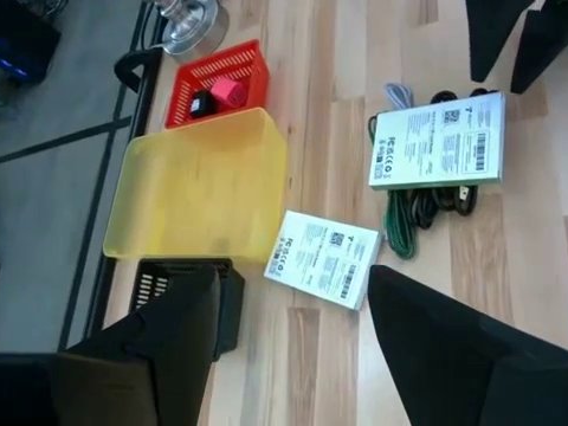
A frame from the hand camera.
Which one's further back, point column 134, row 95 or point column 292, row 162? It would be point column 134, row 95.
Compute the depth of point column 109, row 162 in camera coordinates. 2.19 meters.
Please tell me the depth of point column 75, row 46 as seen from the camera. Around 2.92 meters.
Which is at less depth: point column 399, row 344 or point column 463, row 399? Point column 463, row 399 is closest.
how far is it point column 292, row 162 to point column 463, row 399 Around 0.45 meters, point to point.
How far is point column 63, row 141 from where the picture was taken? 2.54 meters from the camera.
